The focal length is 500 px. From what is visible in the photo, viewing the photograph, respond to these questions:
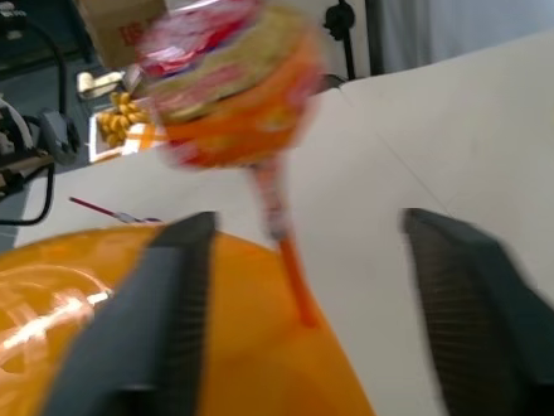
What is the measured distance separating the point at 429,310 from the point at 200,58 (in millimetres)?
84

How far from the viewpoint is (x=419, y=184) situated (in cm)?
46.7

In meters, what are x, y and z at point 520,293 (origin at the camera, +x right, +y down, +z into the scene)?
(0.034, 0.012, 0.068)

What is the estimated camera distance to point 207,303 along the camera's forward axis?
0.085 m

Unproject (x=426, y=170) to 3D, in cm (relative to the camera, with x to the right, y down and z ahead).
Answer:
(14.6, -3.7, 48.0)

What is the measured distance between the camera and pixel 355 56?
1.064 m

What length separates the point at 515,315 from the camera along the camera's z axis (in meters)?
0.065

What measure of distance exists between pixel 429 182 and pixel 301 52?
1.198ft

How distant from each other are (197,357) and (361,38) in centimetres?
106.7

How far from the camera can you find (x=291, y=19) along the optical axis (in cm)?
13.5

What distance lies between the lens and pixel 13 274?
0.142 metres

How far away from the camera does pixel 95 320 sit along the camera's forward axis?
65mm

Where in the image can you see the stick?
[285, 259]

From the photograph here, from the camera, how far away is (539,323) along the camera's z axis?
0.065m
